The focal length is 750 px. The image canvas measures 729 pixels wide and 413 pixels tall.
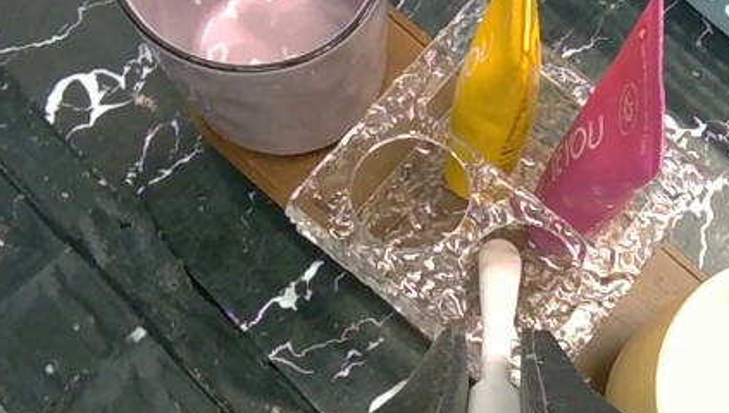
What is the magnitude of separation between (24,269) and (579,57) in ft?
0.89

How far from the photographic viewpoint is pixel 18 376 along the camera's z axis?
342 mm

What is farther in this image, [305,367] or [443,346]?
[305,367]

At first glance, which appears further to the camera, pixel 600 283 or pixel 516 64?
pixel 600 283

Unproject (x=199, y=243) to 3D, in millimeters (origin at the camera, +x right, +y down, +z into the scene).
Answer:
(-71, 17, 351)

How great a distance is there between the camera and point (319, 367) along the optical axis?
331 millimetres

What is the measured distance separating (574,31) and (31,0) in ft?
0.85

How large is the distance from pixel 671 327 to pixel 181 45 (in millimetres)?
218

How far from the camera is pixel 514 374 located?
0.457 ft

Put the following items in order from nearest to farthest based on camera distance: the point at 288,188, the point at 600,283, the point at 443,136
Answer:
the point at 600,283 → the point at 443,136 → the point at 288,188

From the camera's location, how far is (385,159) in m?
0.24

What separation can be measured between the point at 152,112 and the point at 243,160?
0.07 metres

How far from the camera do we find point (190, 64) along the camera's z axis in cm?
24.8

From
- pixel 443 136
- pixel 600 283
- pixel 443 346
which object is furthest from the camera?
pixel 443 136

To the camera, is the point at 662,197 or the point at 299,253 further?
the point at 299,253

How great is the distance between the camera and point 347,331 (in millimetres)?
334

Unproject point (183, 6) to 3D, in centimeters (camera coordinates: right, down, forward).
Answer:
(-6.7, -7.6, 30.8)

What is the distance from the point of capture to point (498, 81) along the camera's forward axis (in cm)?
19.9

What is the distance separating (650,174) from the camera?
0.547 ft

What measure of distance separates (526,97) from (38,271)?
0.808ft

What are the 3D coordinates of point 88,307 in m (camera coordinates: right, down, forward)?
(-0.117, 0.045, 0.350)

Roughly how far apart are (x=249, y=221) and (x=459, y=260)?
14.6 centimetres

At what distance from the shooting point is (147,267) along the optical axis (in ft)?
1.15
